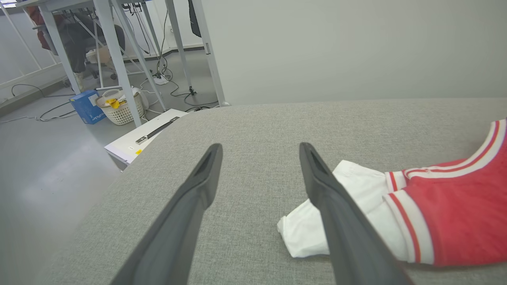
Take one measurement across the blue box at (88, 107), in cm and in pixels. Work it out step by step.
Real span ≈ 19.4 cm
Opposite edges: (82, 93), (96, 122)
Span in pixels = √((96 - 82)² + (122 - 93)²) = 32 px
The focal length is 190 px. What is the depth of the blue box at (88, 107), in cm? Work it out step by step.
Depth = focal length · real span / span in pixels = 190 · 19.4 / 32 = 115.2 cm
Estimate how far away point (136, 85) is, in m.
1.77
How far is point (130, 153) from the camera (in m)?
0.63
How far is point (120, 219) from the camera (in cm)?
22.3
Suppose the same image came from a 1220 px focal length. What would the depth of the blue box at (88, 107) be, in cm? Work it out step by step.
Depth = focal length · real span / span in pixels = 1220 · 19.4 / 32 = 739.6 cm
